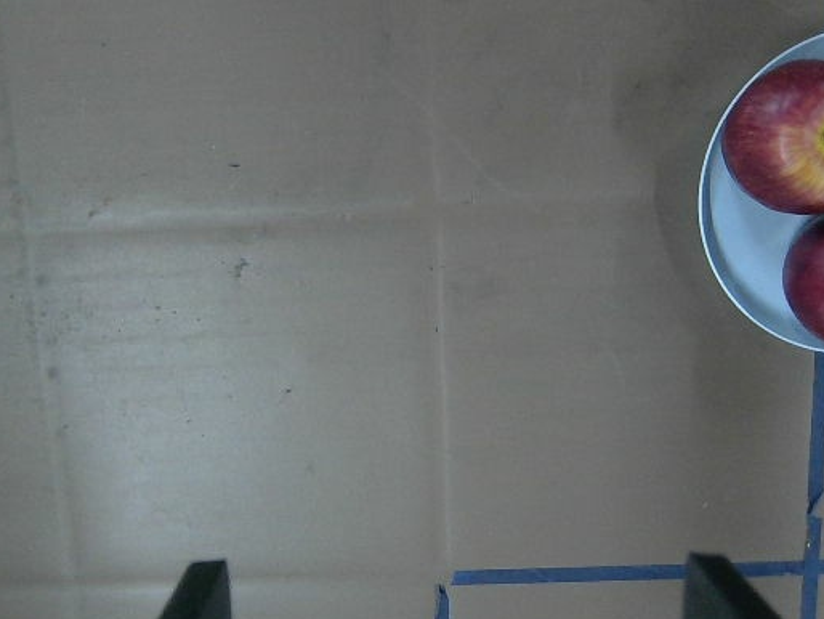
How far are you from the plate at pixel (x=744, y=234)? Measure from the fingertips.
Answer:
13.5 inches
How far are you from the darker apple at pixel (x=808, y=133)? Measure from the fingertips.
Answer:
12.2 inches
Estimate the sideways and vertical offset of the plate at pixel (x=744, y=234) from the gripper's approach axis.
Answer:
right by 7.3 inches and up by 2.8 inches
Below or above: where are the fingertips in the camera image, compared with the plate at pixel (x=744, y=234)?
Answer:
below
